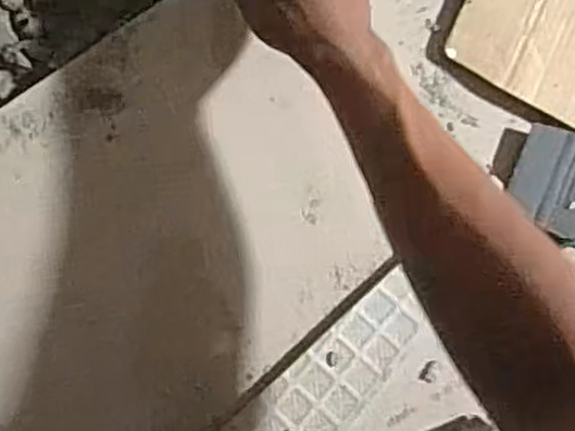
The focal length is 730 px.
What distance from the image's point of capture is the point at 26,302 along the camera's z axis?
0.53 meters

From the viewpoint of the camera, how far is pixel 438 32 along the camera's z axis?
585mm

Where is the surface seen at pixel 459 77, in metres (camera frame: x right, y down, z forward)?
(0.136, -0.111, 0.586)

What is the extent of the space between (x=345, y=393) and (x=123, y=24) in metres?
0.33

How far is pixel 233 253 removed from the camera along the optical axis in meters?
0.56

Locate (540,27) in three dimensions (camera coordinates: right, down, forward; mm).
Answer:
(201, -150, 586)

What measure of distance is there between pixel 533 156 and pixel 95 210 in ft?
1.12

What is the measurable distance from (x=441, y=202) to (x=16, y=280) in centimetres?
30.8

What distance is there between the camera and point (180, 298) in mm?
548

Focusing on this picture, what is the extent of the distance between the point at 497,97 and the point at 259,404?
30.3 centimetres

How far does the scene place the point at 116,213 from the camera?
1.771 ft

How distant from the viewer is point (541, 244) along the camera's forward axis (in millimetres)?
396

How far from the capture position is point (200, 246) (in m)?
0.55

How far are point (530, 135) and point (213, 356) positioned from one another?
303mm

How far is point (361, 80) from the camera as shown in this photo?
437 millimetres

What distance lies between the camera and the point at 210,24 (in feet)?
1.83

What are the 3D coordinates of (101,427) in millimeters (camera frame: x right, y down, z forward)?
(-135, 153, 529)
